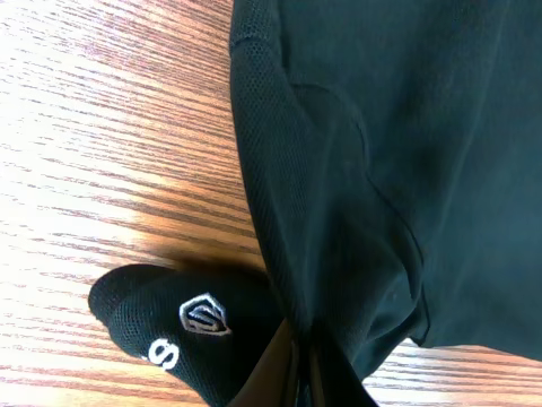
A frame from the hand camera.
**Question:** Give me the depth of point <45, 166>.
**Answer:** 0.127 m

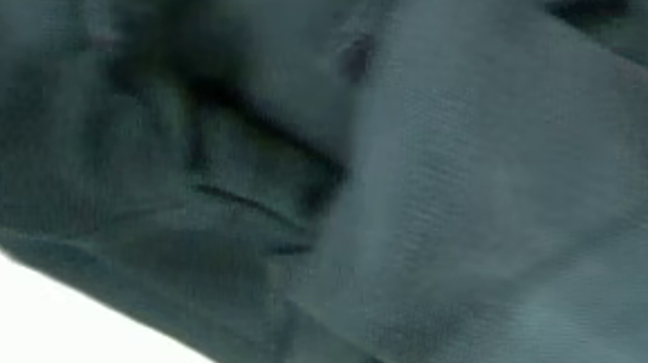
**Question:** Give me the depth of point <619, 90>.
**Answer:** 0.157 m

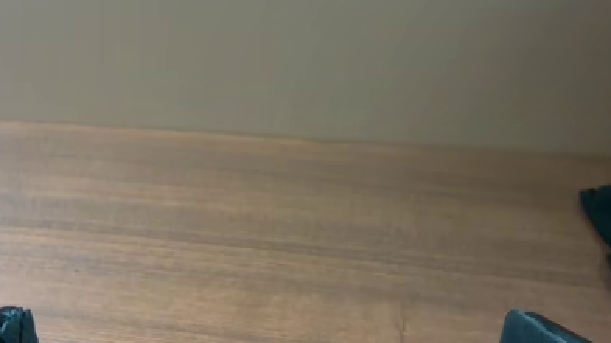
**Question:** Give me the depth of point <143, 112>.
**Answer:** 0.624 m

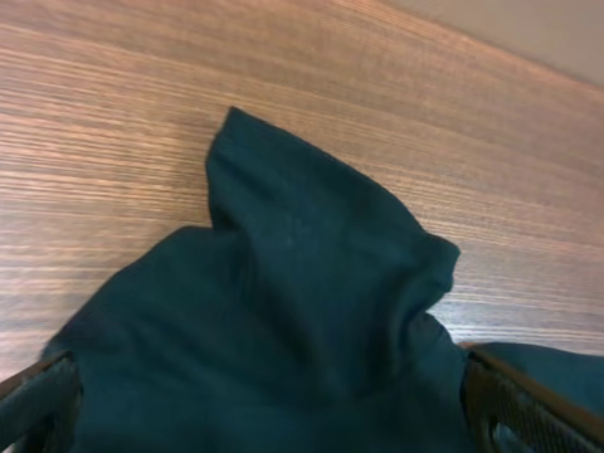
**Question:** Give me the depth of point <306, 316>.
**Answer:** 0.202 m

